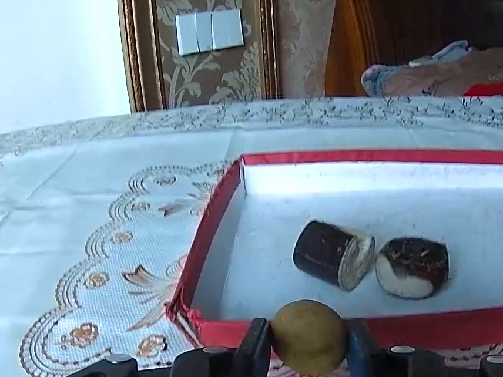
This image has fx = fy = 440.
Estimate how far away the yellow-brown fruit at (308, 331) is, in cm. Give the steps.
Physical size: about 2.6 cm
Edges: (308, 300), (308, 376)
Size in the image = 376 - 300 = 76 px
Distance from the camera = focal length * physical size / size in the image = 440 * 2.6 / 76 = 15.1 cm
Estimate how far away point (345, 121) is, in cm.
54.6
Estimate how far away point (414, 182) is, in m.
0.360
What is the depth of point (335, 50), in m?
1.231
